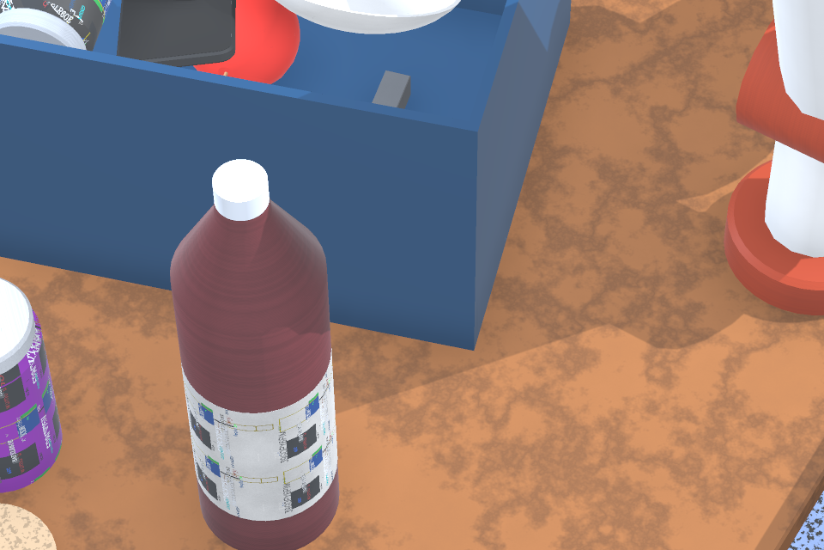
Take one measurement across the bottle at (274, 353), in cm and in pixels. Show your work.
Physical span ~ 8.6 cm
Edge pixels: (181, 359), (330, 350)
Span in pixels = sqrt((330 - 181)**2 + (359 - 350)**2) = 149 px
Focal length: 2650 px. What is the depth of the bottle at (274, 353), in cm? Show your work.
Distance = focal length * physical span / span in pixels = 2650 * 8.6 / 149 = 153.0 cm
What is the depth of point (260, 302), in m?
1.453
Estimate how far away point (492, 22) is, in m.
1.912
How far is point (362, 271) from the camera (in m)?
1.700
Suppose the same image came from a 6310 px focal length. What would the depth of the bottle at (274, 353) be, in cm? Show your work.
Distance = focal length * physical span / span in pixels = 6310 * 8.6 / 149 = 364.2 cm
